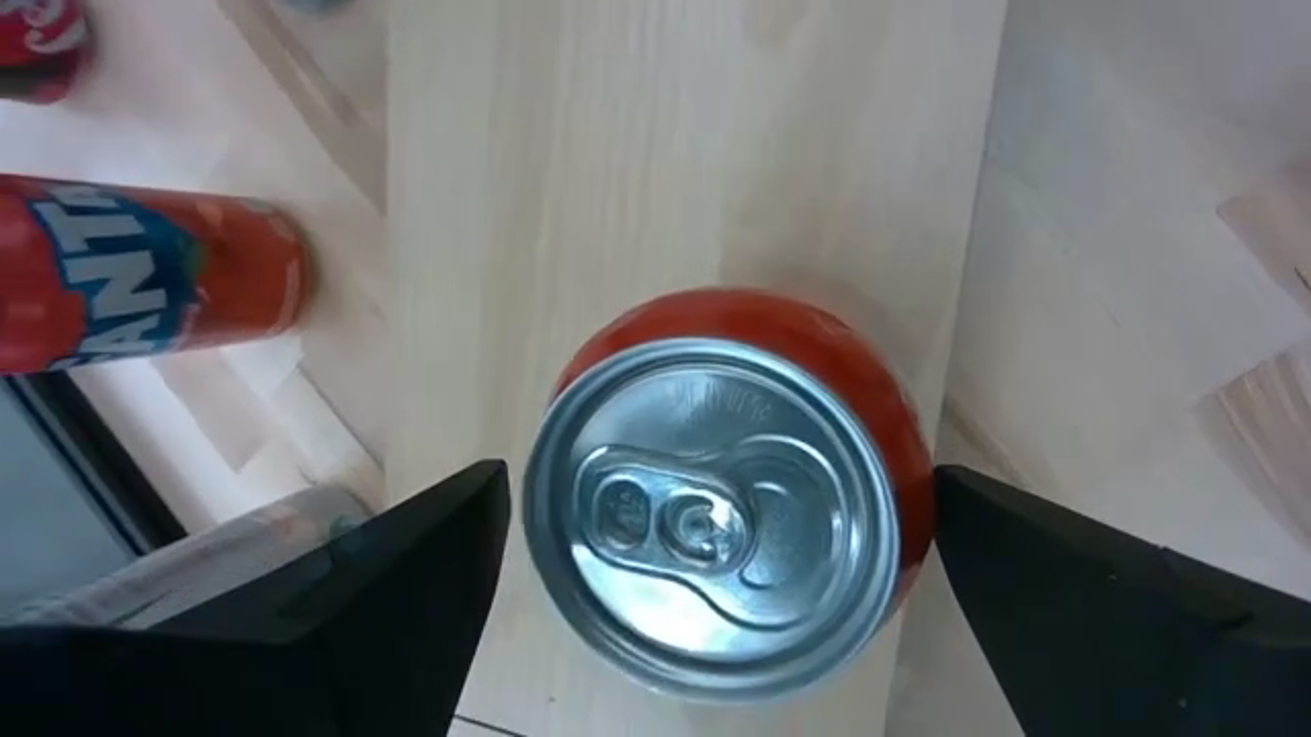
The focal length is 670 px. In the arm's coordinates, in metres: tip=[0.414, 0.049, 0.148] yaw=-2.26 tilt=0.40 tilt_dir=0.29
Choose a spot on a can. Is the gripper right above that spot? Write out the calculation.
Can: pixel (730, 473)
Going straight down, the gripper lands at: (722, 490)
Error right in the image ≈ 0.006 m
Error up in the image ≈ 0.008 m
Image right, in the arm's axes = (cos(yaw), sin(yaw)) = (cos(-2.26), sin(-2.26)) = (-0.636, -0.772)
Image up, in the arm's axes = (-sin(yaw), cos(yaw)) = (0.772, -0.636)
Move = error right * image right + error up * image up = 0.006 * (-0.636, -0.772) + 0.008 * (0.772, -0.636) = (0.002, -0.010) m
Goal = tip + move = (0.414, 0.049) + (0.002, -0.010) = (0.416, 0.039) m
Length of the move = sqrt(0.002^2 + (-0.010)^2) = 0.010 m
Lined up (within 0.02 m)? 0.010 < 0.02, so yes
